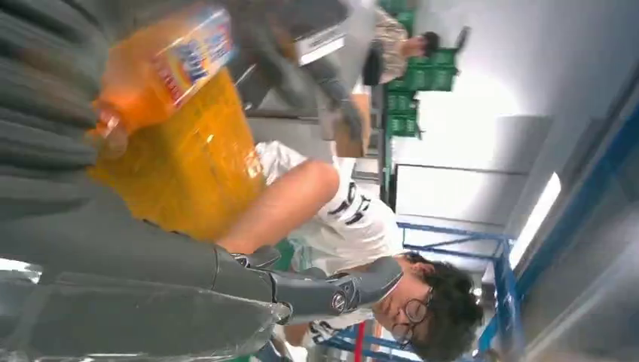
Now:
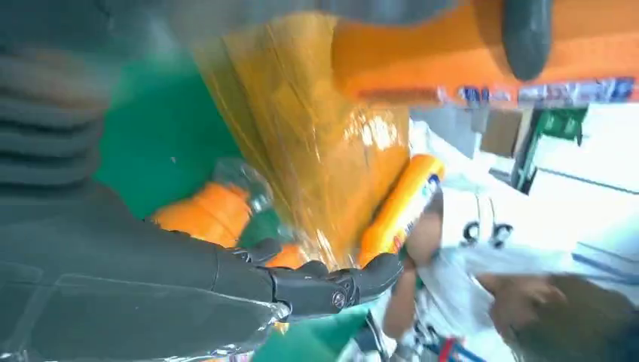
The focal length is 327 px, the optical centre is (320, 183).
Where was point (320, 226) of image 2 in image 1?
hidden
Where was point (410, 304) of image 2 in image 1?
hidden
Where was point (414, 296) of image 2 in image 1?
hidden
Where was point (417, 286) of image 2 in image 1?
hidden
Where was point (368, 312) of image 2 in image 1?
hidden
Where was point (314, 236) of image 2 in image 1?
hidden
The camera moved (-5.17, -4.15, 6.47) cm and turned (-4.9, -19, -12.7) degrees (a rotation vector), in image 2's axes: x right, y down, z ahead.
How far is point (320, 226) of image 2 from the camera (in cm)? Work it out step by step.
Same point in image 1: hidden, so can't triangulate
Estimated depth ≈ 47.3 cm
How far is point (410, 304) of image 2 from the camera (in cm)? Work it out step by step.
Same point in image 1: hidden, so can't triangulate
Estimated depth ≈ 93.3 cm
